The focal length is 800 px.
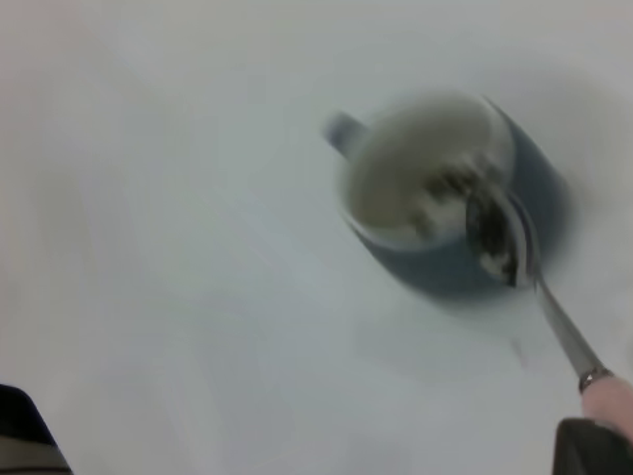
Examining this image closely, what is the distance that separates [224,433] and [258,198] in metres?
0.143

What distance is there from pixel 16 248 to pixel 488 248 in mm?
397

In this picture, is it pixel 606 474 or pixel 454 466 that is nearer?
pixel 606 474

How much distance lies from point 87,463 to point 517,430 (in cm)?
26.8

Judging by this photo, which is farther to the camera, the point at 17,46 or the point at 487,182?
the point at 17,46

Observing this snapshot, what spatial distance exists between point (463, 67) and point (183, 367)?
9.37 inches

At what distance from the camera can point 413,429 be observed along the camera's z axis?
38.8 centimetres

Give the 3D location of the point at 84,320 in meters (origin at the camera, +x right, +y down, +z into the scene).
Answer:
(-0.153, 0.055, 0.532)

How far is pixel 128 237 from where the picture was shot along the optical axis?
539 millimetres

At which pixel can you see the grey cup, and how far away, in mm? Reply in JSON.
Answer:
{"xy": [437, 199], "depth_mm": 343}

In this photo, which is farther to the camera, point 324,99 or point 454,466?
point 324,99

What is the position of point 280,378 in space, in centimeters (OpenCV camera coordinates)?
(-2.0, 7.7, 43.7)

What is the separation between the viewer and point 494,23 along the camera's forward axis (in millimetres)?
456

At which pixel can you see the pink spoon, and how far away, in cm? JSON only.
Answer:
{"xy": [542, 298], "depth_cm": 37.8}

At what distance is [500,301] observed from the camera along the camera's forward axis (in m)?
0.388

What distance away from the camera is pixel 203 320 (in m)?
0.480

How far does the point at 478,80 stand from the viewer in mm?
445

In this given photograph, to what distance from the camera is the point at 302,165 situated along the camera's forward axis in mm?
486

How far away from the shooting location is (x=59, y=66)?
0.651m
